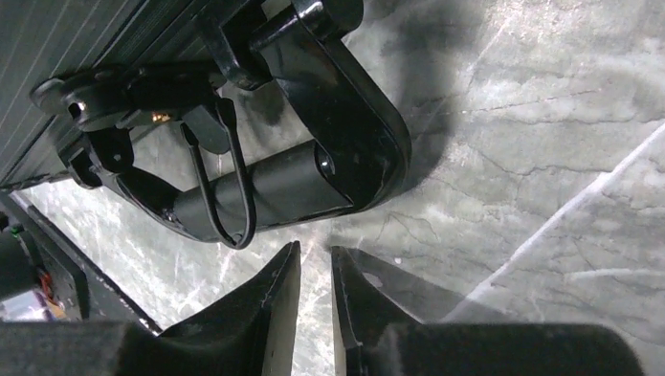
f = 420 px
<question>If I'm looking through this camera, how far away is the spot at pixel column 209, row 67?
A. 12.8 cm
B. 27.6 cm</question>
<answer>A</answer>
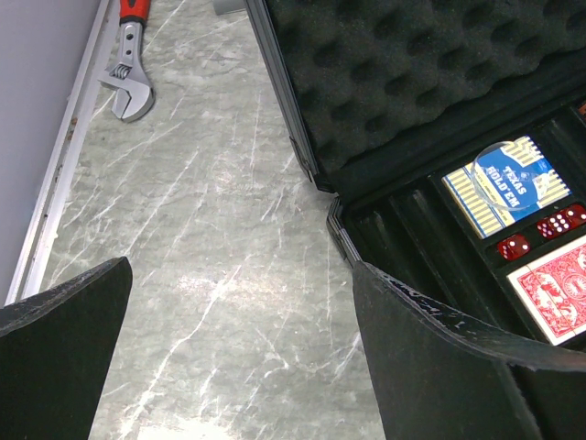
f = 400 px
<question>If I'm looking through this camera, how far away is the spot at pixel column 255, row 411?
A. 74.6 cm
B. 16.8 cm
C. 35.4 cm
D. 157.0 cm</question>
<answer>C</answer>
